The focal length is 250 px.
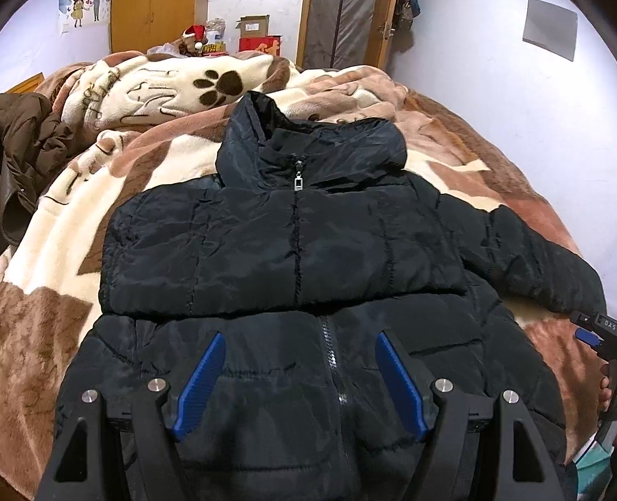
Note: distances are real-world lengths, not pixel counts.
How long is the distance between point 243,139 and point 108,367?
0.353 m

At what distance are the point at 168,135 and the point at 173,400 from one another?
58.9cm

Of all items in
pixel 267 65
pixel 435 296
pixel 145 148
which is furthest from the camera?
pixel 267 65

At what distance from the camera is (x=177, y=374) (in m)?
0.074

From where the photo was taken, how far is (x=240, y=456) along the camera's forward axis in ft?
0.414

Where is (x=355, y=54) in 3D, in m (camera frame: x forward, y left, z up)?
(2.317, -0.575, 2.356)

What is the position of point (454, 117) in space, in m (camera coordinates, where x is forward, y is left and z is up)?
(0.721, -0.536, 0.494)

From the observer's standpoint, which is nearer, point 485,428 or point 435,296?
point 485,428

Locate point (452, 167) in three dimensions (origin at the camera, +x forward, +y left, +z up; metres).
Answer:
(0.512, -0.343, 0.203)

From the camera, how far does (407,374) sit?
0.077 m

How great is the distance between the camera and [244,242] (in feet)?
0.764

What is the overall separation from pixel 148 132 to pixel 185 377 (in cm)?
62.1

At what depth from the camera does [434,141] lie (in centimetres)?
59.7

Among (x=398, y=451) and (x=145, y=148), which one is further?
(x=145, y=148)

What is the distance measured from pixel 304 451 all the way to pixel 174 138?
54.8 centimetres

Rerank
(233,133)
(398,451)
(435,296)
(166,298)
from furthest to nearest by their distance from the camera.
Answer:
(233,133) → (435,296) → (166,298) → (398,451)

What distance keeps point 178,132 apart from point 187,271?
0.436 metres

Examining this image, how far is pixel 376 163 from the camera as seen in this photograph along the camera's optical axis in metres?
0.337

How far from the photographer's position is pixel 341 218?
0.266 m

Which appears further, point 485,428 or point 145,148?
point 145,148

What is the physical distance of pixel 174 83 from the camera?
47.1 cm

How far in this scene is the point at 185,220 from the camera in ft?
0.798

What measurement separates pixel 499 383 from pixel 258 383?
230 mm
